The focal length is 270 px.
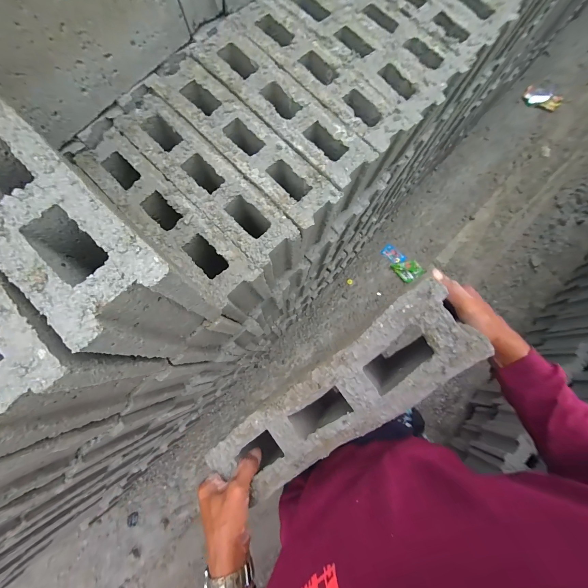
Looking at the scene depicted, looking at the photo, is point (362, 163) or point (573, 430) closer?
point (573, 430)

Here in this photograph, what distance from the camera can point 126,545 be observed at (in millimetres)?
1218

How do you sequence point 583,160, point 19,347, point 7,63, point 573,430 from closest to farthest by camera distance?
point 19,347
point 573,430
point 7,63
point 583,160

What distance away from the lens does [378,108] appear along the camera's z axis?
20.01 inches

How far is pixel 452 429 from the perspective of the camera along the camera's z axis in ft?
4.177

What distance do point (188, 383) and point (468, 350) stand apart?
1.750 ft

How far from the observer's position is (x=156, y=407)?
0.506 m

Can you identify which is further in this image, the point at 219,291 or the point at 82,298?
the point at 219,291

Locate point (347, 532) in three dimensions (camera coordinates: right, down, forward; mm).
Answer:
(51, 225, 259)

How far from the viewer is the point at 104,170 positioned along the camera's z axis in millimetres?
497

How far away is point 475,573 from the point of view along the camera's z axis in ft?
0.598

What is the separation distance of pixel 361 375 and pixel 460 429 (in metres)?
1.261

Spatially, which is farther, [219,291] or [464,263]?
[464,263]

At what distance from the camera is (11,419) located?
0.706 ft

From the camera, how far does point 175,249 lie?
1.479ft

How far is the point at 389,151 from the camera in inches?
22.07

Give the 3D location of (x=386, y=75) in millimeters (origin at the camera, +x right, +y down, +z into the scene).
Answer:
(184, -434, 544)

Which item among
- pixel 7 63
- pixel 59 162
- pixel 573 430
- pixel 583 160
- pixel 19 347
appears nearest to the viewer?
pixel 19 347

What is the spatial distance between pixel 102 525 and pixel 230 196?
162.1 centimetres

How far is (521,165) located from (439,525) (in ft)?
6.885

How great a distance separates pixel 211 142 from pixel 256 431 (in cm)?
47.9

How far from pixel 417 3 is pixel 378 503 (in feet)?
2.897

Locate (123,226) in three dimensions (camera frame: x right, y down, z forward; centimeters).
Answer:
(-15.2, -6.0, 24.4)
